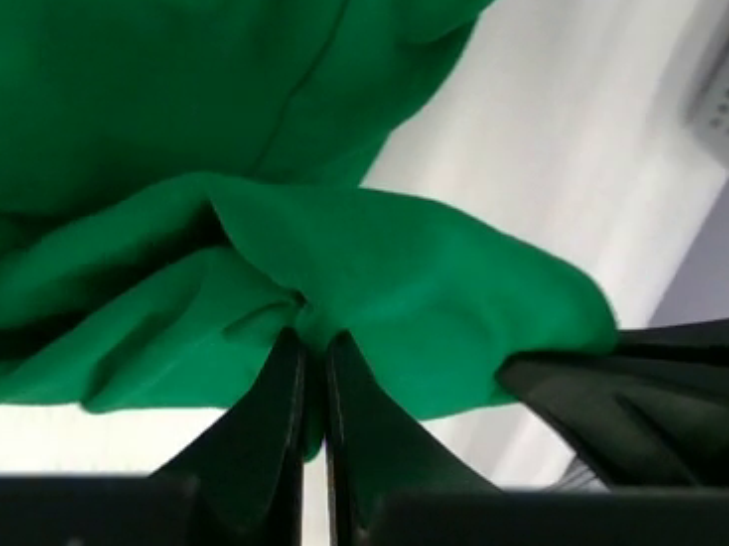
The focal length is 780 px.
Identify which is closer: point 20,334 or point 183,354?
point 183,354

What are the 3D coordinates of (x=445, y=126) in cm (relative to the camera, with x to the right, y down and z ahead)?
(3.7, -6.8, 36.1)

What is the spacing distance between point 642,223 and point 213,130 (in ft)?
1.404

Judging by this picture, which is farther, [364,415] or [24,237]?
[24,237]

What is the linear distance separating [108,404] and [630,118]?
0.374 meters

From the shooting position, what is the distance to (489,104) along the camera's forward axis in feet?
1.232

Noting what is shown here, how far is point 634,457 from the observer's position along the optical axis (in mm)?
251

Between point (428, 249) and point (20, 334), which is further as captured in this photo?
point (20, 334)

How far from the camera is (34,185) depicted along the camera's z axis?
23.3 centimetres

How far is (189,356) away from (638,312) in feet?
1.913

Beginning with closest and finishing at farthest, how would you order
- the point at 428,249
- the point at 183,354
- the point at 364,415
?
the point at 364,415
the point at 428,249
the point at 183,354

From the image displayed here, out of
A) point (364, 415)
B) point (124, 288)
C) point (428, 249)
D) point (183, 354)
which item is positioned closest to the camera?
point (364, 415)

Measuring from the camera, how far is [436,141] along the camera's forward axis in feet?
1.191

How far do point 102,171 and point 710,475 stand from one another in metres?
0.210

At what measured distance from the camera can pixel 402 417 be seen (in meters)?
0.096

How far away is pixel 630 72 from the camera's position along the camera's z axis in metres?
0.454

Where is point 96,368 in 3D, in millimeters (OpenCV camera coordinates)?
(-81, 29, 232)

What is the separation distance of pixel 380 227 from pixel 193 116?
109 millimetres

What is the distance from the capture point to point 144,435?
340 mm

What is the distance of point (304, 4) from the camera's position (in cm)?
25.6

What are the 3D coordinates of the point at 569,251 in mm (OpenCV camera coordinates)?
(139, -15, 538)

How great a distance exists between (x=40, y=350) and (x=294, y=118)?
12.0 centimetres

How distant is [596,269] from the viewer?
1.940 feet
